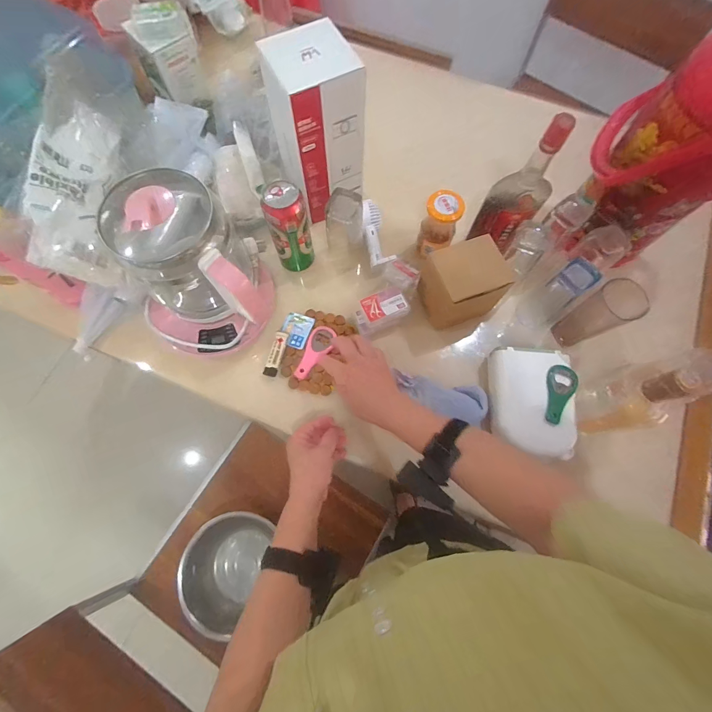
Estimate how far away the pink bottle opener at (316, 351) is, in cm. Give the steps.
Opposite edges: (327, 326), (304, 380)
True size ≈ 9.8 cm
Apparent size = sqrt((327 - 304)^2 + (380 - 326)^2) = 59 px
Focal length ≈ 350 px
Depth = focal length * true size / apparent size = 350 * 9.8 / 59 = 58.1 cm
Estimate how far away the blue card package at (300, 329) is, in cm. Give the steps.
Opposite edges: (303, 314), (289, 347)
True size ≈ 6.2 cm
Apparent size = sqrt((303 - 289)^2 + (347 - 314)^2) = 36 px
Depth = focal length * true size / apparent size = 350 * 6.2 / 36 = 60.3 cm
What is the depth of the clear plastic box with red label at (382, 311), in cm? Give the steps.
Opposite edges: (355, 324), (408, 300)
True size ≈ 9.7 cm
Apparent size = sqrt((408 - 355)^2 + (324 - 300)^2) = 58 px
Depth = focal length * true size / apparent size = 350 * 9.7 / 58 = 58.5 cm
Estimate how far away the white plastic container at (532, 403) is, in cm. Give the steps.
Opposite edges: (532, 349), (532, 454)
True size ≈ 16.5 cm
Apparent size = 454 - 349 = 105 px
Depth = focal length * true size / apparent size = 350 * 16.5 / 105 = 55.0 cm
